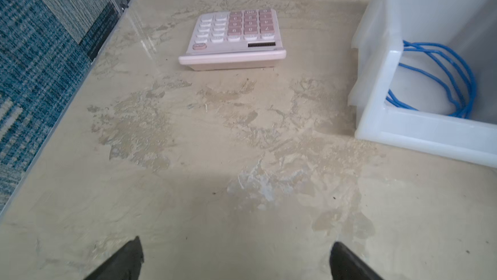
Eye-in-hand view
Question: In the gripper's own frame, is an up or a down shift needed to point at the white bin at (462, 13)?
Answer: Up.

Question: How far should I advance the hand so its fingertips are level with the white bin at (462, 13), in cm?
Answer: 17.9 cm.

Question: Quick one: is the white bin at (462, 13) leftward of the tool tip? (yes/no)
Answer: No.

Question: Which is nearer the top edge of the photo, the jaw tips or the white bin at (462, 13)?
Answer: The white bin at (462, 13).

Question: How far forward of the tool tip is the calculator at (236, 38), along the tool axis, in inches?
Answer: 8.3 in.

